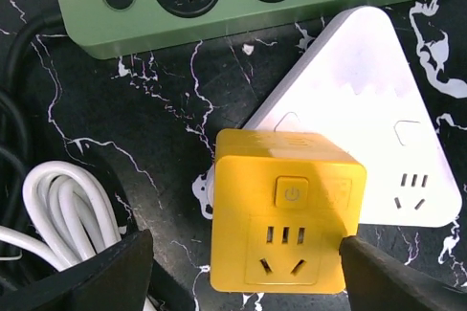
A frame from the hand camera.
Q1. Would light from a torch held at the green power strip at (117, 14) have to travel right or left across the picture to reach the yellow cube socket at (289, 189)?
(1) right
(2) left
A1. 1

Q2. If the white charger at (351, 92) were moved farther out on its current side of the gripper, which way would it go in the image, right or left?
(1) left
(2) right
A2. 2

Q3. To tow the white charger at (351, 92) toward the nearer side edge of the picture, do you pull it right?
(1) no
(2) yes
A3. 2

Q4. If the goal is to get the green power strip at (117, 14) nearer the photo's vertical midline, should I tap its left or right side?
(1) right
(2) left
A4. 2

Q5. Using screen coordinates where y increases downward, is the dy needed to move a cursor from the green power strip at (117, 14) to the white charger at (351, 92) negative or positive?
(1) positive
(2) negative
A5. 1

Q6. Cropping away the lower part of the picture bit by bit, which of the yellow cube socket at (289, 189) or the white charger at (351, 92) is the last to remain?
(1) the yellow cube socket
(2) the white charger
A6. 2

